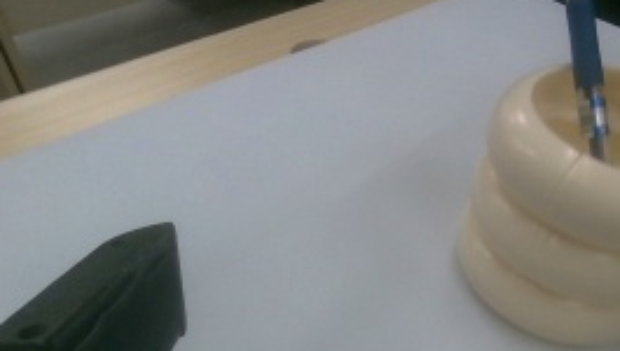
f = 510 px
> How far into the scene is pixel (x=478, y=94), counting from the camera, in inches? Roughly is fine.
About 15 in
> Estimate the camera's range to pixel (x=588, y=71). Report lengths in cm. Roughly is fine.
About 21 cm
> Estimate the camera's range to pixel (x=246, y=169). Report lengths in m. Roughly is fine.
About 0.31 m
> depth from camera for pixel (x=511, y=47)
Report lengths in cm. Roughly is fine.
About 44 cm
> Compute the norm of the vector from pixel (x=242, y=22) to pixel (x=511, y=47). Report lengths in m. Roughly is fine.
About 1.55 m
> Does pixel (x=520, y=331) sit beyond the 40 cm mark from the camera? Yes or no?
No
